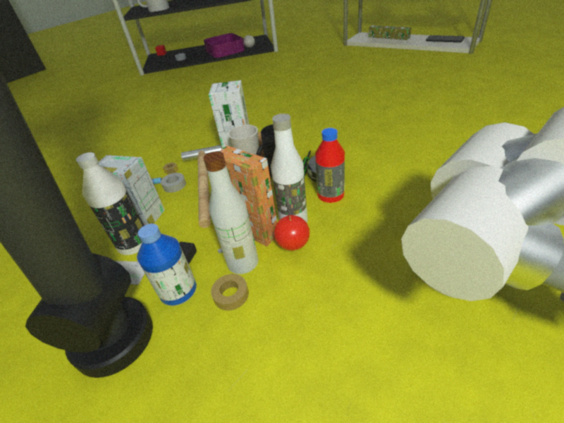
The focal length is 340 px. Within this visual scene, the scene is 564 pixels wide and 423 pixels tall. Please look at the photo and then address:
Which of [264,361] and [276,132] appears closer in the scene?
[264,361]

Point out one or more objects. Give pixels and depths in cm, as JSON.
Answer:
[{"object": "bottle", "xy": [330, 168], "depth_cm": 68.4}, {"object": "box", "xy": [253, 190], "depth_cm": 57.7}, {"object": "hammer", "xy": [201, 182], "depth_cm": 81.4}]

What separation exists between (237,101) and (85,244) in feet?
1.663

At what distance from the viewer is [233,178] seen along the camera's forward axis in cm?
59.4

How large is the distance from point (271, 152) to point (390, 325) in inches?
17.98

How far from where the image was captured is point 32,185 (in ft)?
1.067

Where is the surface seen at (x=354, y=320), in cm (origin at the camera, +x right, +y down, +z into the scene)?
(11.2, 16.8, 52.4)

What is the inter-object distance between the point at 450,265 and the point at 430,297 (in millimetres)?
221

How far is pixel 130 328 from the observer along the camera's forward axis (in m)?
0.516

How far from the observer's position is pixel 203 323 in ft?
1.803

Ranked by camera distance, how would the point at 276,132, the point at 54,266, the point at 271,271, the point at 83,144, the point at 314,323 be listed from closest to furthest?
the point at 54,266, the point at 314,323, the point at 276,132, the point at 271,271, the point at 83,144

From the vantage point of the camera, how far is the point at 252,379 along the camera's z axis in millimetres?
473

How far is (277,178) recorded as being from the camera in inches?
24.25

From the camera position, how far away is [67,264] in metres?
0.389

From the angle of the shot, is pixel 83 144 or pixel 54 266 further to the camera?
pixel 83 144

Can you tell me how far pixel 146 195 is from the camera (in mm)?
720

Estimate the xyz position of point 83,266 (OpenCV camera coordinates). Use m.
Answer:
(-0.241, 0.066, 0.412)

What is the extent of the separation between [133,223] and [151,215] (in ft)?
0.275
